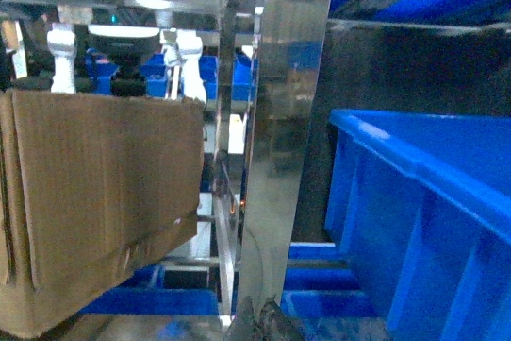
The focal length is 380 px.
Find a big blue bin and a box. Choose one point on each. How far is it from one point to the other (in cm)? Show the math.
Big blue bin: pixel (428, 260), depth ≈ 29.7 cm
Box: pixel (56, 199), depth ≈ 29.5 cm
Gap across the image ≈ 29.6 cm
Depth gap = 29.7 − 29.5 = 0.2 cm
Distance = √(gap across the image² + depth gap²) = √(29.6² + 0.2²) = 29.6 cm
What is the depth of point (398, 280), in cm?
32.9
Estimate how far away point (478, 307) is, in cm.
24.5
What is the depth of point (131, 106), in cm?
37.5
